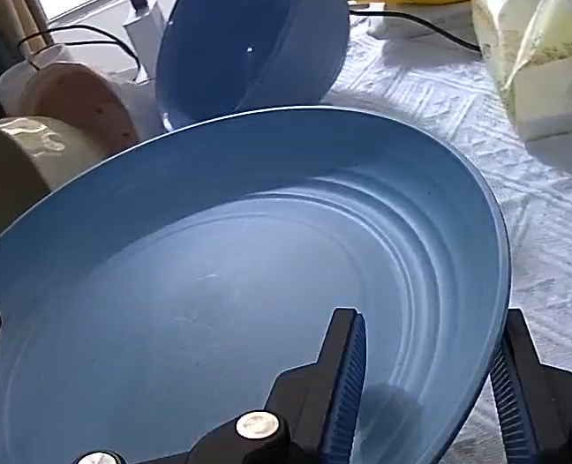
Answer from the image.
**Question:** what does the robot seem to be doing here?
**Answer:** gripping a blue plate by its rim

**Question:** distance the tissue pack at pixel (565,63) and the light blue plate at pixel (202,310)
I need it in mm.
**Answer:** 211

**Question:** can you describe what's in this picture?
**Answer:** a black gripper has its jaws on either side of the rim of a large blue plate, with a darker blue container, some other dishware and a pale green and white pack behind it on a white textured cloth.

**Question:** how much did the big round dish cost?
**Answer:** i can't tell its price from a photo.

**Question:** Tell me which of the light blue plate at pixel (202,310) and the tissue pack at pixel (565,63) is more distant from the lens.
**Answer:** tissue pack

